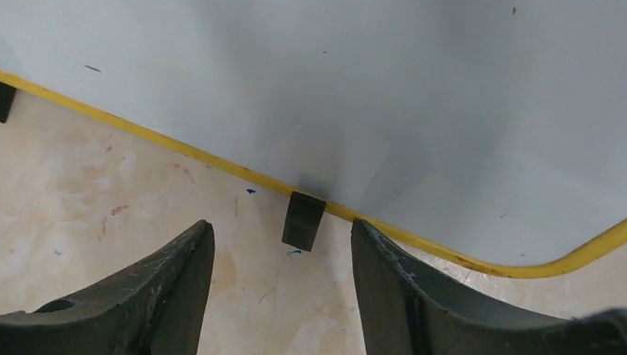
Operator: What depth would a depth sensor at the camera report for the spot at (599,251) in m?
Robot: ~0.12 meters
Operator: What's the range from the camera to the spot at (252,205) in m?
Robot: ~0.18 meters
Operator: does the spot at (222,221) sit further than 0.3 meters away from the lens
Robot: no
